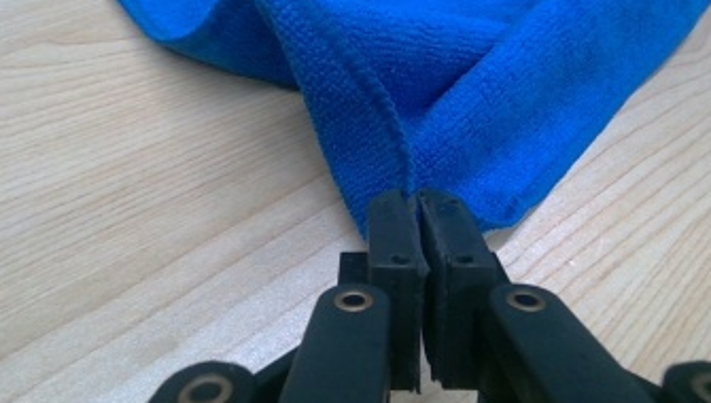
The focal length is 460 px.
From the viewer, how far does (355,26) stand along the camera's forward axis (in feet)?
0.393

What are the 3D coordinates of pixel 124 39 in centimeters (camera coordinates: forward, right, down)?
(17.2, -8.6, -6.0)

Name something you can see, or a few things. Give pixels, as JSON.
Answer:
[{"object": "blue cloth", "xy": [414, 115]}]

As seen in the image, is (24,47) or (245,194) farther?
(24,47)

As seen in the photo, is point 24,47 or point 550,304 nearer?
point 550,304

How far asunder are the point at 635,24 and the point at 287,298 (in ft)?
0.540

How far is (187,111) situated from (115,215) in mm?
43

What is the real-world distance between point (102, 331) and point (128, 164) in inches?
2.06

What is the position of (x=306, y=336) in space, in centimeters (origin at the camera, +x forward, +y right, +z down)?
(6.4, -0.7, 1.9)

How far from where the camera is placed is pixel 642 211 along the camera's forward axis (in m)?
0.148

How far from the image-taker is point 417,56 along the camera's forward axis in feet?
0.436

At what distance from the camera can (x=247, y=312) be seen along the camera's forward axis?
0.124 metres

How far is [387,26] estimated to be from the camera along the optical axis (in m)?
0.126

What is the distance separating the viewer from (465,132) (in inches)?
4.98

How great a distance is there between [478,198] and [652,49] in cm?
11.4

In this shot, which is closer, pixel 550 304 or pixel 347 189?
pixel 550 304

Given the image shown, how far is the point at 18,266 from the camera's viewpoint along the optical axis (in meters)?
0.126

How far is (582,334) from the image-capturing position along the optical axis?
0.203 feet
